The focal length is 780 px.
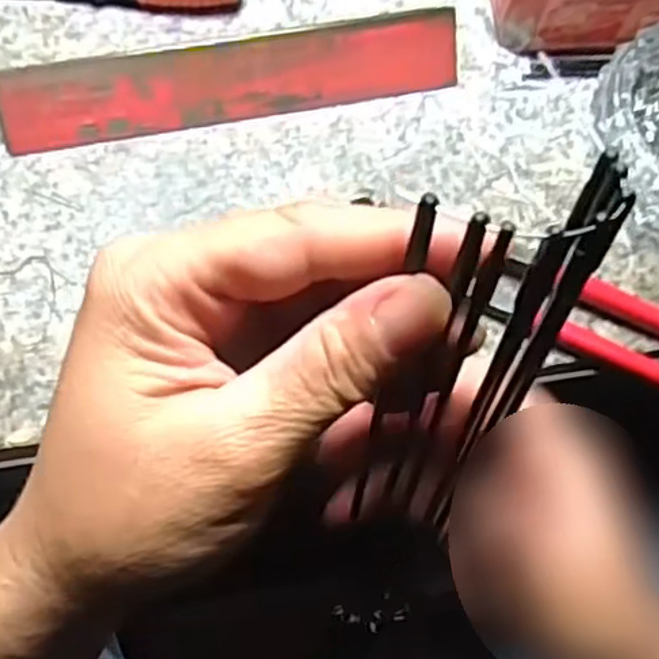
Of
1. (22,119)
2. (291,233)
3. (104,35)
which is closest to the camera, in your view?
(291,233)

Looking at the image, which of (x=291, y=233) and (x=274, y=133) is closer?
(x=291, y=233)

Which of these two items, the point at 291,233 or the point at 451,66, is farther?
the point at 451,66

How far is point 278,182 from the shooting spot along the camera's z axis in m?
0.421

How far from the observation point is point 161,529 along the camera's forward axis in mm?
157

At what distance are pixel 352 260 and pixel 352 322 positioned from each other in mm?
12

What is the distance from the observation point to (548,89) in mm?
461

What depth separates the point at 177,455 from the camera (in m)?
0.156

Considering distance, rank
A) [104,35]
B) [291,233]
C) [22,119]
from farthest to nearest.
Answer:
[104,35]
[22,119]
[291,233]

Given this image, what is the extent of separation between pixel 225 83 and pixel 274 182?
5.4 centimetres

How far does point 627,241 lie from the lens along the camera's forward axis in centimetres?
43.0

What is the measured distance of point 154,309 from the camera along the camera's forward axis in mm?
163

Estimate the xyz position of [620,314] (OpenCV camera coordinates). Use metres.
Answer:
(0.142, -0.003, 0.402)

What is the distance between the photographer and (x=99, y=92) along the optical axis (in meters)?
0.410

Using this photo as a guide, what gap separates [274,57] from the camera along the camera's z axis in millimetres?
428

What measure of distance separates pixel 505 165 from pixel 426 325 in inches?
11.66

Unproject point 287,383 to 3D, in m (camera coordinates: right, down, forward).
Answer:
(-0.009, 0.012, 0.162)

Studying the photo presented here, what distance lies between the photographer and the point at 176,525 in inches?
6.17

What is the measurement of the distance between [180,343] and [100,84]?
0.282 meters

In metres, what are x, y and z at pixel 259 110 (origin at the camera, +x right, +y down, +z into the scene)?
(-0.037, -0.107, 0.436)

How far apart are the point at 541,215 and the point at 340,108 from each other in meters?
0.119

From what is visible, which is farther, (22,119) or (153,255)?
(22,119)

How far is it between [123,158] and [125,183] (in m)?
0.015
